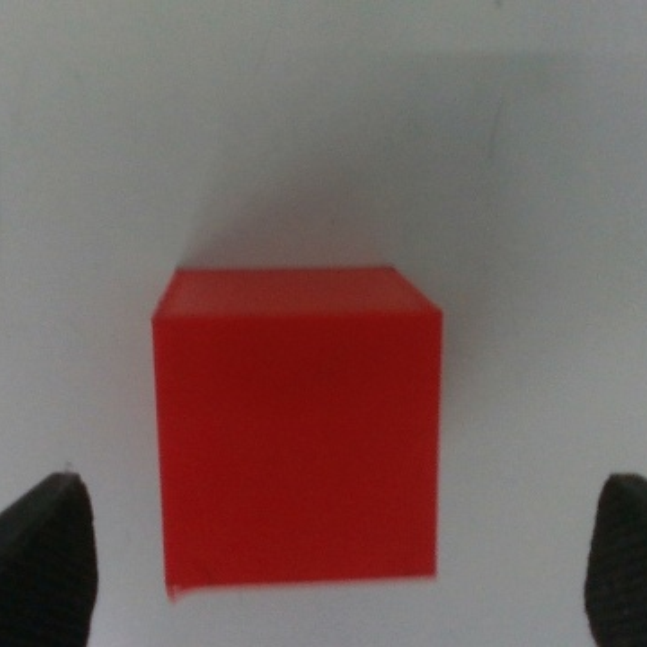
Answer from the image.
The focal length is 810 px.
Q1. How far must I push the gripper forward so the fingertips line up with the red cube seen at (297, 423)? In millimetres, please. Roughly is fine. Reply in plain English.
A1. The gripper's remaining advance to be level with the red cube seen at (297, 423) is 21 mm.

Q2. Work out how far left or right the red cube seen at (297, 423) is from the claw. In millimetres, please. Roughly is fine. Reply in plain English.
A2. To be in line with the red cube seen at (297, 423), the fingertips should slide 6 mm left.

